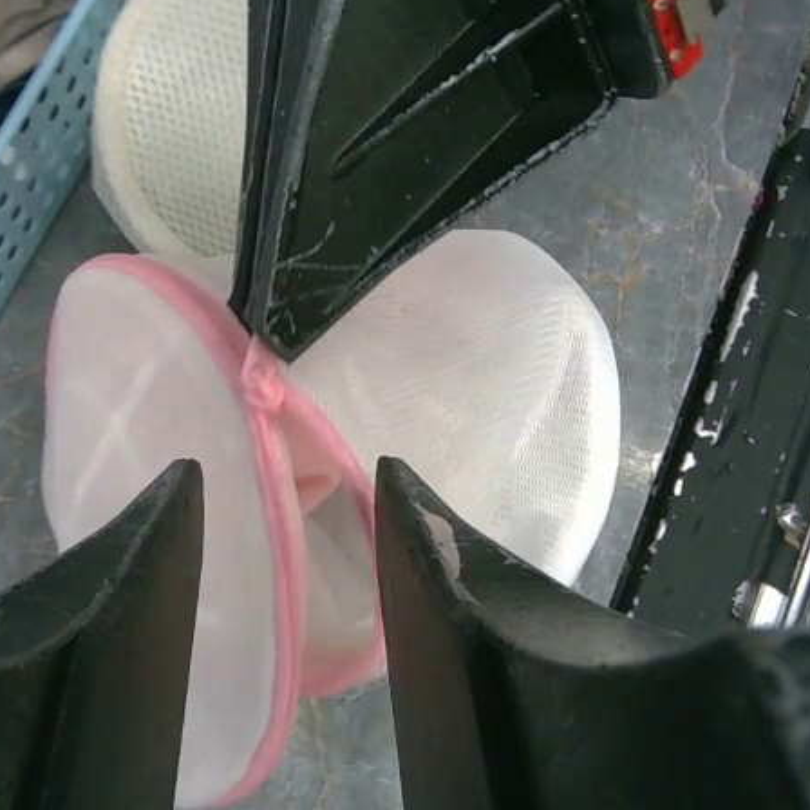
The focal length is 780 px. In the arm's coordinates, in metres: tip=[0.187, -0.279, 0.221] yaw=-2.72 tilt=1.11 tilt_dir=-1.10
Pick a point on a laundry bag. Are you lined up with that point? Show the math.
Laundry bag: pixel (456, 380)
Spot straight below the gripper: (290, 480)
Offset right in the picture ≈ 0.039 m
Offset up in the picture ≈ 0.028 m
Picture right, in the arm's axes = (cos(yaw), sin(yaw)) = (cos(-2.72), sin(-2.72)) = (-0.912, -0.409)
Picture up, in the arm's axes = (-sin(yaw), cos(yaw)) = (0.409, -0.912)
Move = offset right × picture right + offset up × picture up = 0.039 × (-0.912, -0.409) + 0.028 × (0.409, -0.912) = (-0.024, -0.041) m
Target = tip + move = (0.187, -0.279) + (-0.024, -0.041) = (0.163, -0.320) m
Length of the move = √((-0.024)² + (-0.041)²) = 0.048 m
Lined up (within 0.02 m)? 0.048 ≥ 0.02, so no
